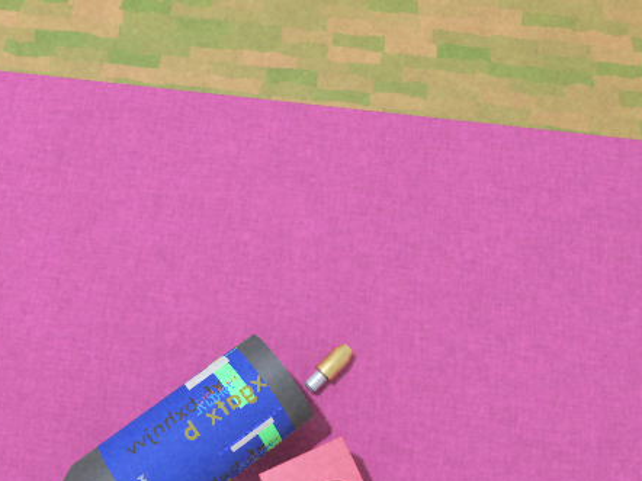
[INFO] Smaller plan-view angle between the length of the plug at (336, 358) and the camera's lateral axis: 46°
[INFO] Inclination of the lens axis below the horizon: 70°
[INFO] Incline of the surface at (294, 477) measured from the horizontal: 0°
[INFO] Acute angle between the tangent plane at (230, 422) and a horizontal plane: 14°
